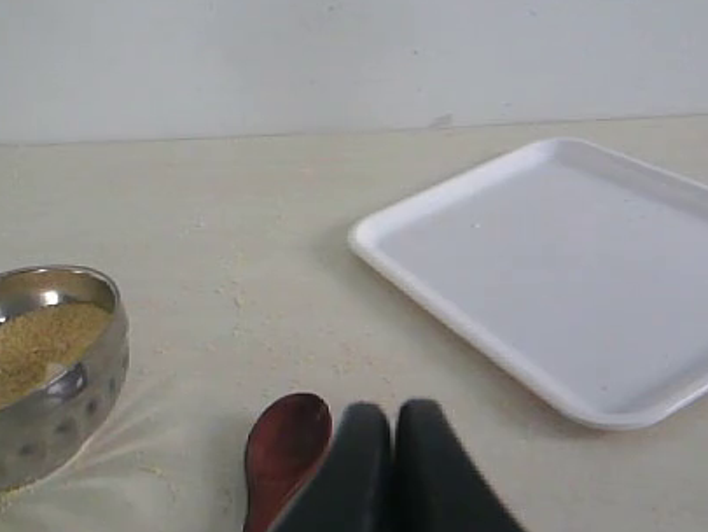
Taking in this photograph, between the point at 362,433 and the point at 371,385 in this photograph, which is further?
the point at 371,385

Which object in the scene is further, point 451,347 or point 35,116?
point 35,116

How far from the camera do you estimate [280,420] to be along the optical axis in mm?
417

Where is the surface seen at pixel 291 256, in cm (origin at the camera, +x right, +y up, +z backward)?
(-4.2, 0.7, -57.6)

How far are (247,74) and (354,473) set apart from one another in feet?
2.214

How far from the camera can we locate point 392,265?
1.722ft

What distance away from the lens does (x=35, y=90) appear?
2.683 feet

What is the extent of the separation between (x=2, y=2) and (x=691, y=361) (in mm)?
655

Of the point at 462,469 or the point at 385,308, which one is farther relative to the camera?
the point at 385,308

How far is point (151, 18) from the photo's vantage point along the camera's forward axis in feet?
2.408

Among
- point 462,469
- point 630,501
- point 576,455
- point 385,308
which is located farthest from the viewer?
point 385,308

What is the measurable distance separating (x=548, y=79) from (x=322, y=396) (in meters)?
0.339

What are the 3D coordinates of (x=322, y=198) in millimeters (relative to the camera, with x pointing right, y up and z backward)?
(-23, 50, -639)

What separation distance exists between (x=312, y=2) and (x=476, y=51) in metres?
0.137

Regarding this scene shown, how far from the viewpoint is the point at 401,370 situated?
451 millimetres

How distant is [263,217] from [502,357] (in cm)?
25.7

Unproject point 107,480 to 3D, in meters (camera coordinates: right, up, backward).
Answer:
(-0.118, -0.103, -0.429)

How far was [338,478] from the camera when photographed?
0.308 feet

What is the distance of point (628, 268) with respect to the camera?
48.5 cm

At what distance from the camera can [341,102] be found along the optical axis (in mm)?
724

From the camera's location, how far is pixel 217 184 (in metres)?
0.698

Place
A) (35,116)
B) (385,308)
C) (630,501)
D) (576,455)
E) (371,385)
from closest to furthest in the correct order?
(630,501), (576,455), (371,385), (385,308), (35,116)

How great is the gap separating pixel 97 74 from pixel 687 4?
0.504 meters
